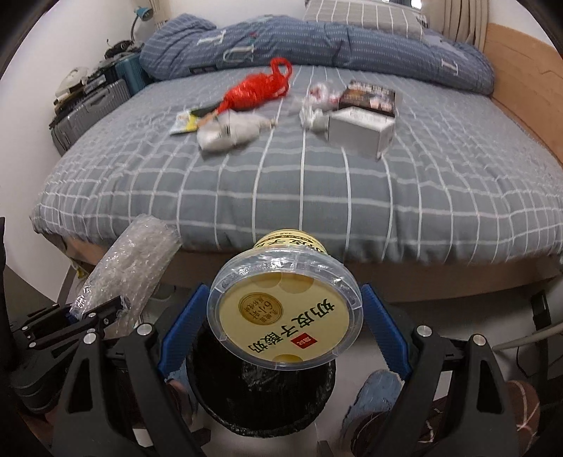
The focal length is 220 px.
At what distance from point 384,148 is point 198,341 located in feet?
1.523

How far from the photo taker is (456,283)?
0.316m

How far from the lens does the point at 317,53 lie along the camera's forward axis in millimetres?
658

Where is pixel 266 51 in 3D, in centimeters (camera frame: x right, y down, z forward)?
(-8.6, -74.0, 67.7)

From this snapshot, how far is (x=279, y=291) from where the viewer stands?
103 millimetres

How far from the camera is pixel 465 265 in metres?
0.224

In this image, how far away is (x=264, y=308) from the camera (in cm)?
10.7

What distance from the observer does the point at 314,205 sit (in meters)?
0.218

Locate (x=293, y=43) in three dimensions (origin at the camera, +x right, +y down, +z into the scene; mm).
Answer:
(29, -746, 633)

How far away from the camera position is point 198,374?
0.334 metres

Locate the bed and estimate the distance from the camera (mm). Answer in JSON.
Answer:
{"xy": [246, 197], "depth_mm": 228}

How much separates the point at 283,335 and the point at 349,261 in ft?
0.486

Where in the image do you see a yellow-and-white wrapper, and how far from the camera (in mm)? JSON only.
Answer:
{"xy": [183, 123], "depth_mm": 335}

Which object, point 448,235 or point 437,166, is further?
point 437,166

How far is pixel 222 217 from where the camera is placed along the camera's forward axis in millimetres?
232

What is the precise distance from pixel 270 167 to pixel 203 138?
4.21 inches

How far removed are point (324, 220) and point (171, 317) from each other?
0.170 metres

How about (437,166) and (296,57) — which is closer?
(437,166)

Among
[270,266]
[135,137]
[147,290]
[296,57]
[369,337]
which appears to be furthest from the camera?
[296,57]
